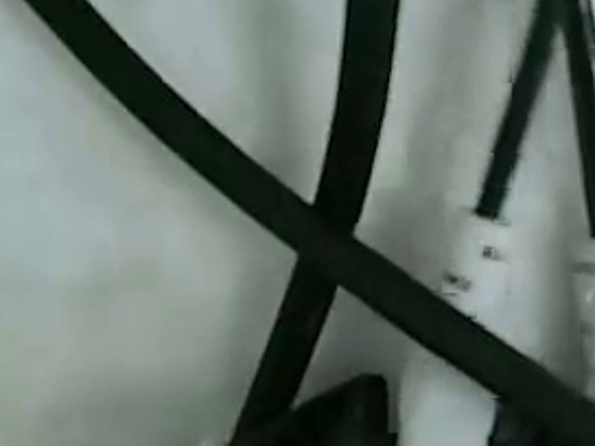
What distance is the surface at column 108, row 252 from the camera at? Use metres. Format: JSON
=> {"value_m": 0.131}
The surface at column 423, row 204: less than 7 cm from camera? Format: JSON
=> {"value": false}
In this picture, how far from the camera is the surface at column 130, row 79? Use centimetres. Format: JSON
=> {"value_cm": 11.8}
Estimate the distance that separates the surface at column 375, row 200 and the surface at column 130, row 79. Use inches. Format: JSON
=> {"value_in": 1.3}
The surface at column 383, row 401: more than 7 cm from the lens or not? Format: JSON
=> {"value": true}
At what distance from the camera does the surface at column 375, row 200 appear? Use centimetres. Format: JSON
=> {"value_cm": 12.4}
